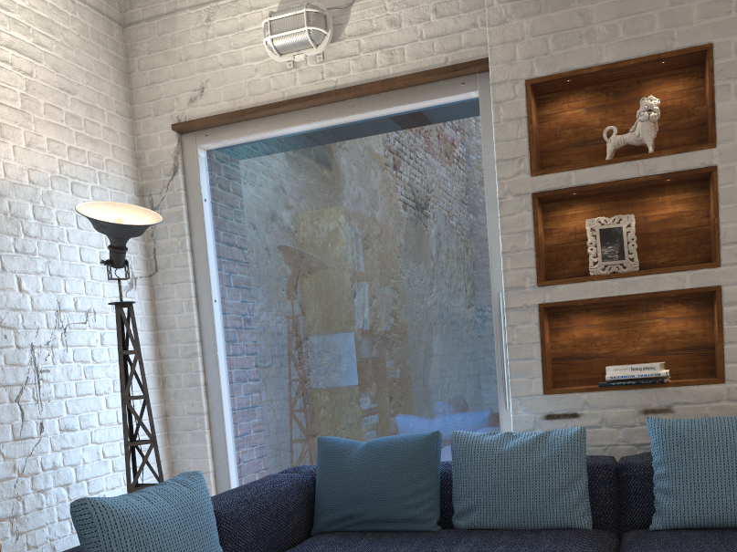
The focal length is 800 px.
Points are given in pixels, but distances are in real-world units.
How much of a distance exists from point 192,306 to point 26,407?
1.07 metres

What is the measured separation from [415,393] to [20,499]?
177 centimetres

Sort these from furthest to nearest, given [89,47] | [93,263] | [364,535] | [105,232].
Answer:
1. [89,47]
2. [93,263]
3. [105,232]
4. [364,535]

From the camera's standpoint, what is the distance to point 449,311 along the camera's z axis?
3695 millimetres

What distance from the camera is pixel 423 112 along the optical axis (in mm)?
3811

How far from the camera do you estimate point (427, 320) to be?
3.72 m

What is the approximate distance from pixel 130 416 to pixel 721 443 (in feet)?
7.54

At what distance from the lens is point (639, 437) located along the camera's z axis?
3114mm

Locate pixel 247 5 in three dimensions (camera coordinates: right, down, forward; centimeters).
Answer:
(-56, -122, 403)

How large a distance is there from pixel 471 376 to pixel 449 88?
1254 millimetres

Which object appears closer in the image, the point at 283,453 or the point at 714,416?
the point at 714,416

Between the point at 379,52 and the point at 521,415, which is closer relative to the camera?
the point at 521,415

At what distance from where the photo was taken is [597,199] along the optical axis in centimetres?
342

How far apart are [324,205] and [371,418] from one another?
1.03 meters

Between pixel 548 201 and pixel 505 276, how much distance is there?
0.37 meters

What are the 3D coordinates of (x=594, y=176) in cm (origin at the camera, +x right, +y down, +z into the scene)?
(88, -38, 327)

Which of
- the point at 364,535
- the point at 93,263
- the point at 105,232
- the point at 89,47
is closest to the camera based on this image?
the point at 364,535

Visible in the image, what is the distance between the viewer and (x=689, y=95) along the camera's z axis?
3.34 m

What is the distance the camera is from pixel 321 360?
389cm

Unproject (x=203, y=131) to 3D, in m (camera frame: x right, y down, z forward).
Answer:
(-0.81, -0.68, 4.11)

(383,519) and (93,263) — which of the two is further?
(93,263)

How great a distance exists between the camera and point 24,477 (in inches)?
121

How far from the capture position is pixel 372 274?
151 inches
